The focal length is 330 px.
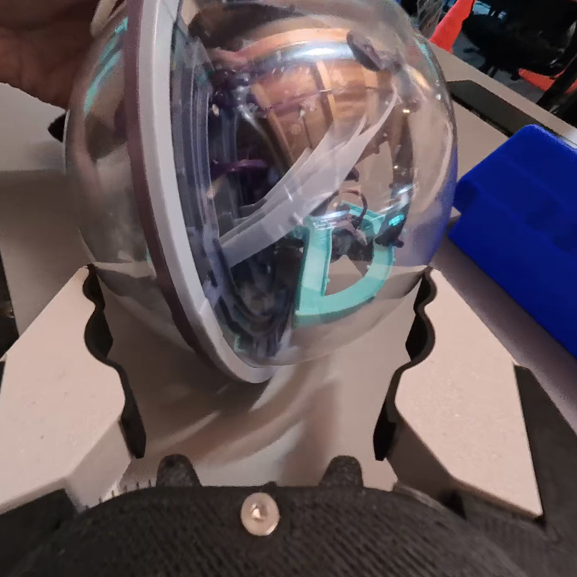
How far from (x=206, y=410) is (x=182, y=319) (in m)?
0.094

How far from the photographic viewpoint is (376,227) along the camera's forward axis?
0.329ft

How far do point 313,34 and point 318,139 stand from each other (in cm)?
2.9

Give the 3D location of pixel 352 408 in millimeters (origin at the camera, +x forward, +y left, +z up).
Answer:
(187, -34, -66)

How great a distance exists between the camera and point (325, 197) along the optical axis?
0.090 meters

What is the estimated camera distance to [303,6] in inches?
3.50

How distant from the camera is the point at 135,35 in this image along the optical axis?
0.071 m

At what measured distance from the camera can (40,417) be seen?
0.063 metres

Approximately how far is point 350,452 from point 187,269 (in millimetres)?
140

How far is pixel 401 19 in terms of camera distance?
101 millimetres

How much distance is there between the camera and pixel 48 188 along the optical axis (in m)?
0.219

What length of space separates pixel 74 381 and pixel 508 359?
0.104 m

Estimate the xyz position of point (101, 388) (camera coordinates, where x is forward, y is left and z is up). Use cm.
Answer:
(7.0, 4.2, -2.2)

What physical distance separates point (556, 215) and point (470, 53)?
12.079 feet

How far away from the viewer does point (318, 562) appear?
46 mm

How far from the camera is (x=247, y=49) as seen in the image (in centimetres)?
8.4

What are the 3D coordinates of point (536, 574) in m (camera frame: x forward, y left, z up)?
(0.051, -0.035, -0.041)

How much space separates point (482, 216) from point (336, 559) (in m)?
0.279
